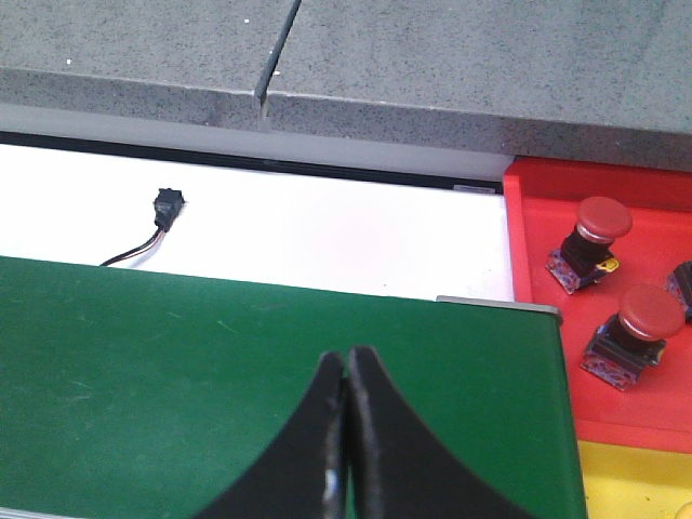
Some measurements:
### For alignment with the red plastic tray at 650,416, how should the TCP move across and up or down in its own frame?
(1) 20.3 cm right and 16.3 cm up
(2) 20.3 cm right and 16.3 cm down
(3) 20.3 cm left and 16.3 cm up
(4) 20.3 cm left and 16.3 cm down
2

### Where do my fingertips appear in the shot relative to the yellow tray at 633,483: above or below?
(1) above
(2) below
1

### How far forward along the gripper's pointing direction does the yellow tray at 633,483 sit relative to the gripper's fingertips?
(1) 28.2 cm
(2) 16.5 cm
2

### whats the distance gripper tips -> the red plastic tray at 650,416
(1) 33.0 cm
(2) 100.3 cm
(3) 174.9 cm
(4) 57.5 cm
1

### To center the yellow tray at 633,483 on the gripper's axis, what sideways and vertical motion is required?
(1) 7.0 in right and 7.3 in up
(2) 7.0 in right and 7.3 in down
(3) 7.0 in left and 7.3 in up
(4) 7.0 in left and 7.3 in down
2

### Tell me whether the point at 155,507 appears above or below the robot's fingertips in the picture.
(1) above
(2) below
2

